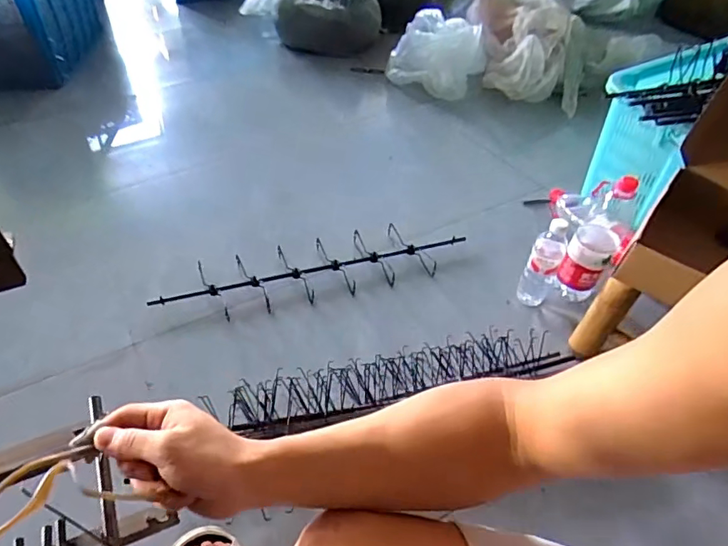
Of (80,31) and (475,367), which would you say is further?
(80,31)

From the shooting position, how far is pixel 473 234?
1.16 m

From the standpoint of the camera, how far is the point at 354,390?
825 millimetres

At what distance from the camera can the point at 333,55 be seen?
1.67 meters

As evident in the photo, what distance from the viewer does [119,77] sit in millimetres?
1771

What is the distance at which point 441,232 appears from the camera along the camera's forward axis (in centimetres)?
115.8

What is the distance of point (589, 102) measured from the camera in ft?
5.46

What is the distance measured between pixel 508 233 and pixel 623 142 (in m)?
0.28

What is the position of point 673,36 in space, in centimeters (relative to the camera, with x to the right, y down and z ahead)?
(103.6, -80.1, 181.2)

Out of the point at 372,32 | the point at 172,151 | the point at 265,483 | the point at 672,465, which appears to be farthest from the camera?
the point at 372,32

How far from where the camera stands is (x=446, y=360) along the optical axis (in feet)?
2.84

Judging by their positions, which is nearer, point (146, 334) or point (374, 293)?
point (146, 334)

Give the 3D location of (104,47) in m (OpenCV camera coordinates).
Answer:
(-0.941, -0.816, 1.715)

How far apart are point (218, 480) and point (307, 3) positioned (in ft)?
5.28

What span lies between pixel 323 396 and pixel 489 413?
47.3cm

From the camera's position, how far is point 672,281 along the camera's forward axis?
0.76m

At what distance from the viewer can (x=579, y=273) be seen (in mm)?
1011

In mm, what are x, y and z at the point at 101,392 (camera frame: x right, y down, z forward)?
(-484, 220, 871)

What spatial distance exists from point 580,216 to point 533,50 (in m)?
0.65

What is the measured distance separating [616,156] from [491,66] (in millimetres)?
673

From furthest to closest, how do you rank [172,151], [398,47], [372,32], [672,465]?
1. [372,32]
2. [398,47]
3. [172,151]
4. [672,465]

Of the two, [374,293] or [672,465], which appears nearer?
[672,465]

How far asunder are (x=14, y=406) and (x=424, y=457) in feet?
2.89
